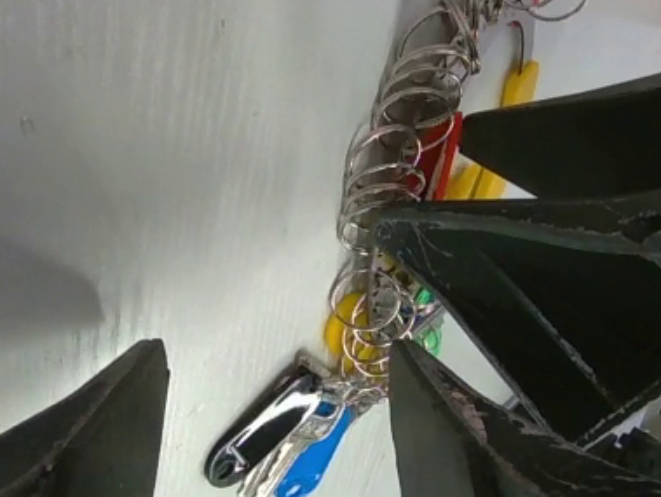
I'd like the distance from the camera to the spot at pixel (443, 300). roughly 19.0 centimetres
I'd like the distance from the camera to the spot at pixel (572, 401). roughly 17.3 centimetres
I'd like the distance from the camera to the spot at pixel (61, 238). roughly 12.5 centimetres
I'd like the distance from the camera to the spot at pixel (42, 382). roughly 13.7 centimetres
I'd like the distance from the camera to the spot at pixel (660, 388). roughly 14.9 centimetres
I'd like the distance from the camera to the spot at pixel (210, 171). roughly 14.8 centimetres
